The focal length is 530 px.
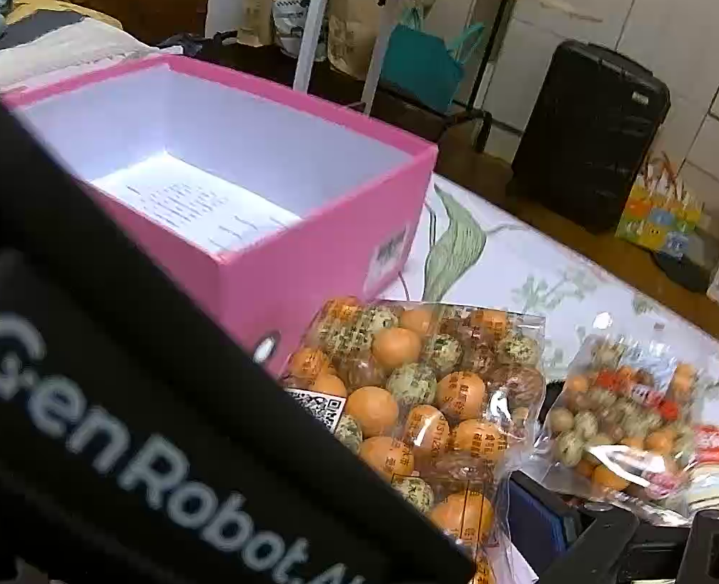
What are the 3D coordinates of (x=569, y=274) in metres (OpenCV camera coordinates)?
(0.192, -0.019, 0.465)

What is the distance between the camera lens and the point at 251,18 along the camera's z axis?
179.9cm

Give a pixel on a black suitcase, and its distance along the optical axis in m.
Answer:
(590, 130), 1.395 m

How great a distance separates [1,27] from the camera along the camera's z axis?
815 millimetres

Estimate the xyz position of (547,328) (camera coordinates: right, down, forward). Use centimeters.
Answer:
(14.6, 2.6, 39.7)

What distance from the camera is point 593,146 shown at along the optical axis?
141.6cm

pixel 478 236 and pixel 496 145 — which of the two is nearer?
pixel 478 236

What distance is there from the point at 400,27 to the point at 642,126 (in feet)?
2.42

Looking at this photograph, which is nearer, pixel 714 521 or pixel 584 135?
pixel 714 521

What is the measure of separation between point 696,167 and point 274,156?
155.4 centimetres

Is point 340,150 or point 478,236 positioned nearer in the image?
point 340,150

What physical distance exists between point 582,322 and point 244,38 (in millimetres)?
1865

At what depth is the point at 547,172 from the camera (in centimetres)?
153.7

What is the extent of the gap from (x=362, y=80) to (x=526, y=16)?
22.64 inches

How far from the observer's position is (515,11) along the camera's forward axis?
150.6cm

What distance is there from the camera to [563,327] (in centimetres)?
40.1

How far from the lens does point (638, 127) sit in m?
1.31

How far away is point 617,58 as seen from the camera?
4.303ft
